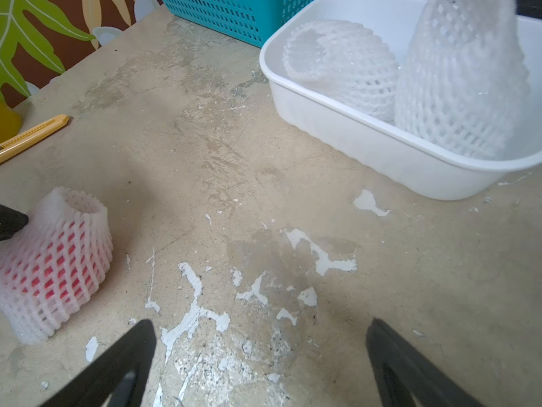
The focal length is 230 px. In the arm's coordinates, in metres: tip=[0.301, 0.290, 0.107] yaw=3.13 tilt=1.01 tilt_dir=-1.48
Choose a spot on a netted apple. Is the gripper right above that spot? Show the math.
Netted apple: pixel (52, 261)
Where the gripper would land: (280, 341)
Error right in the image ≈ -0.170 m
Error up in the image ≈ 0.048 m
Image right, in the arm's axes = (cos(yaw), sin(yaw)) = (cos(3.13), sin(3.13)) = (-1.000, 0.012)
Image up, in the arm's axes = (-sin(yaw), cos(yaw)) = (-0.012, -1.000)
Move = error right × image right + error up × image up = -0.170 × (-1.000, 0.012) + 0.048 × (-0.012, -1.000) = (0.169, -0.050) m
Goal = tip + move = (0.301, 0.290) + (0.169, -0.050) = (0.470, 0.240) m
Distance to move = √(0.169² + (-0.050)²) = 0.176 m
Lined up (within 0.02 m)? 0.176 ≥ 0.02, so no
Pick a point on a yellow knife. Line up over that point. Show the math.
Yellow knife: pixel (20, 142)
Where the gripper would land: (280, 341)
Error right in the image ≈ -0.368 m
Error up in the image ≈ 0.233 m
Image right, in the arm's axes = (cos(yaw), sin(yaw)) = (cos(3.13), sin(3.13)) = (-1.000, 0.012)
Image up, in the arm's axes = (-sin(yaw), cos(yaw)) = (-0.012, -1.000)
Move = error right × image right + error up × image up = -0.368 × (-1.000, 0.012) + 0.233 × (-0.012, -1.000) = (0.365, -0.237) m
Goal = tip + move = (0.301, 0.290) + (0.365, -0.237) = (0.666, 0.053) m
Distance to move = √(0.365² + (-0.237)²) = 0.435 m
Lined up already (within 0.02 m)? 0.435 ≥ 0.02, so no
